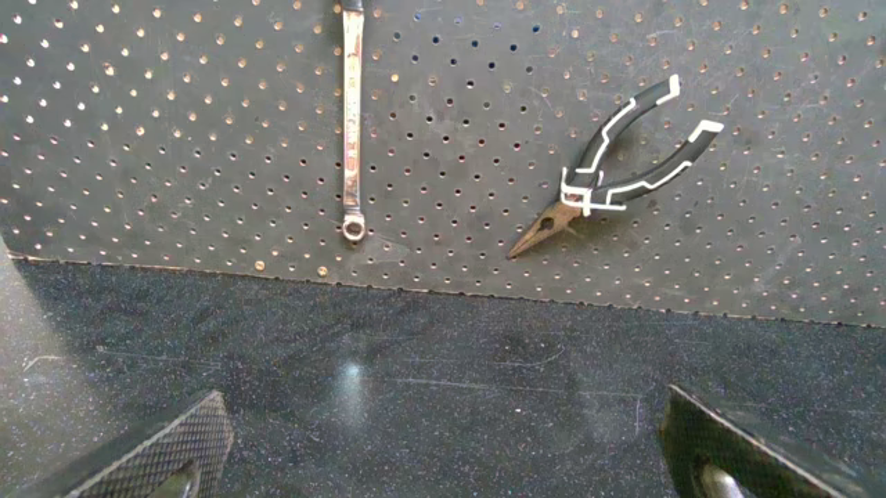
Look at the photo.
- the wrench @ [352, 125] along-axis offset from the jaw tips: 24.5 cm
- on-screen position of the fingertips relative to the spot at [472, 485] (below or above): above
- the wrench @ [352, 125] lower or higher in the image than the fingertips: higher
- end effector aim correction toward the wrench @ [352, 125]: 7.3 cm left and 1.2 cm up
